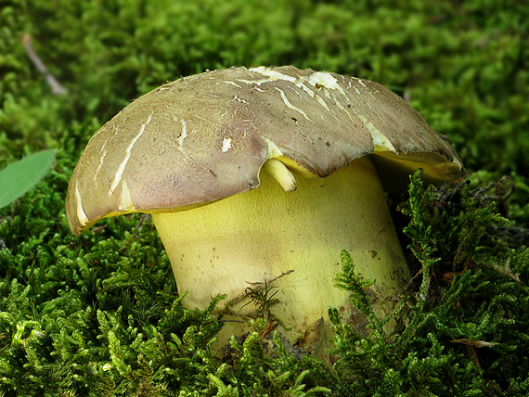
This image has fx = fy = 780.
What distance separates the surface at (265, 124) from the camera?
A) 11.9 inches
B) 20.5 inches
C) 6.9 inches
C)
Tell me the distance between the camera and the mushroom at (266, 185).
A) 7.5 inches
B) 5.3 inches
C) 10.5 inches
A)
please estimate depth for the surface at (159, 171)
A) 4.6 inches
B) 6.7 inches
B)
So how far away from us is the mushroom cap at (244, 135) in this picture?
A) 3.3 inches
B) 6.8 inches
B)
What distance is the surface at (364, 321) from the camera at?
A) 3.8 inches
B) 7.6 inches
B)
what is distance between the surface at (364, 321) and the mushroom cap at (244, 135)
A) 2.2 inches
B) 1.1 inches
A)
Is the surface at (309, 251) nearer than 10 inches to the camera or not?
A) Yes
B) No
A)
